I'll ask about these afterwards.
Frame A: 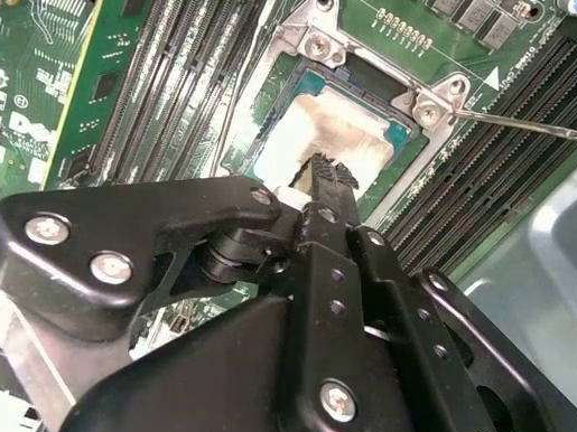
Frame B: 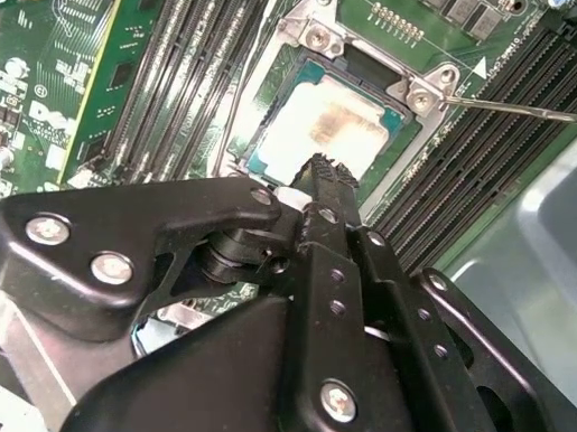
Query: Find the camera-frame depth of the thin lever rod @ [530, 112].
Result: It's 5.1 inches away.
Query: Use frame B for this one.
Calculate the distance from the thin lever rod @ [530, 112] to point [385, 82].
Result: That's roughly 2.3 inches.
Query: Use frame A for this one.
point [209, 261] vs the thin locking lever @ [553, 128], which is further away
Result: It's the thin locking lever @ [553, 128].
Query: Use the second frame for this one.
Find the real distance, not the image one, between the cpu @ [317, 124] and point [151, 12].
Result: It's about 2.8 inches.
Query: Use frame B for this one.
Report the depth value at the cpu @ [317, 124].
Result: Approximately 6.9 inches.
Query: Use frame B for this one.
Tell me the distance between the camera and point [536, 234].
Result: I'd estimate 7.2 inches.
